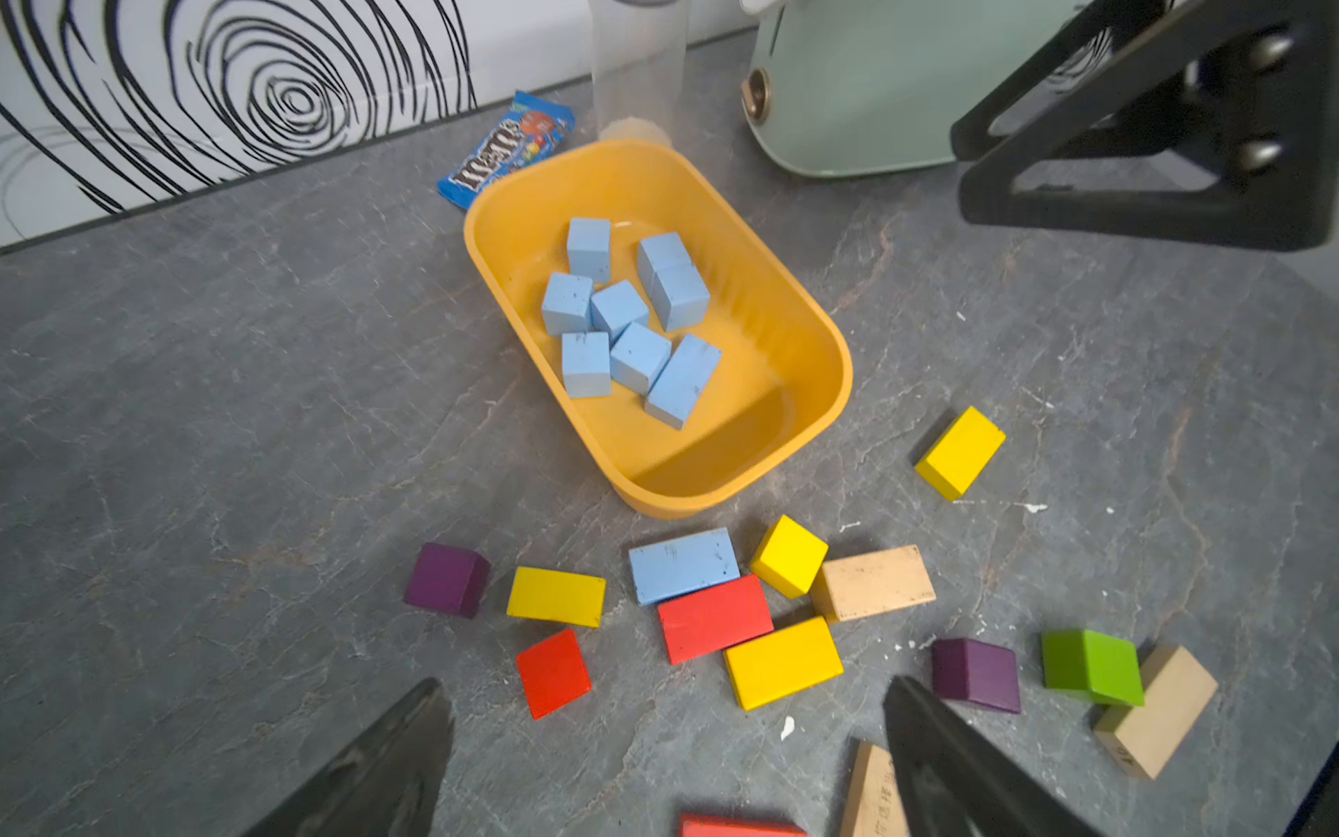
**Question:** length the light-blue block at pixel x=681, y=565 please
**Answer:** About 60 mm

**Question:** What is the distance between the yellow block at pixel x=788, y=660 and the red block at pixel x=718, y=617, measured point to point?
**Answer:** About 42 mm

**Question:** For this image, determine the depth of the light-blue block at pixel x=681, y=565.
**Answer:** About 268 mm

